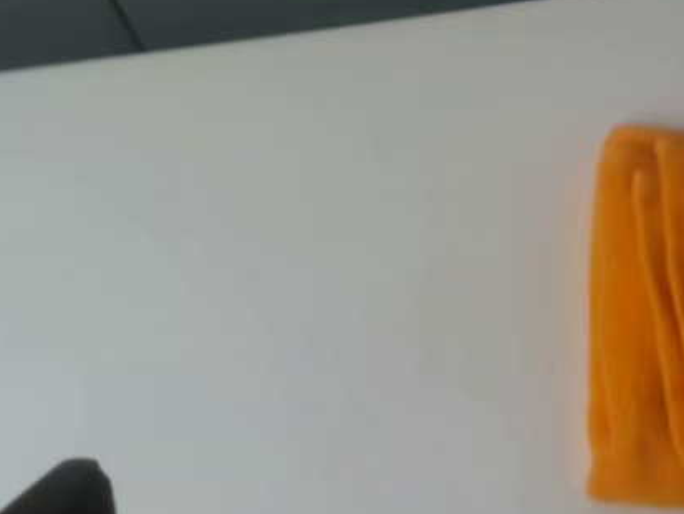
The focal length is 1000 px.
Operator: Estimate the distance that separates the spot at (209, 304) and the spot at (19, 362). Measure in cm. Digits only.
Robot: 8.4
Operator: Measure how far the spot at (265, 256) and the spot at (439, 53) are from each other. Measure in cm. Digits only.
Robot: 12.8
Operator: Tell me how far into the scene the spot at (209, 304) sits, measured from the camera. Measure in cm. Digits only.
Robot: 45.5
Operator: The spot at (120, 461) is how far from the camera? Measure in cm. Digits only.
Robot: 44.1
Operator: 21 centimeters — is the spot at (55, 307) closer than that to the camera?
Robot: no
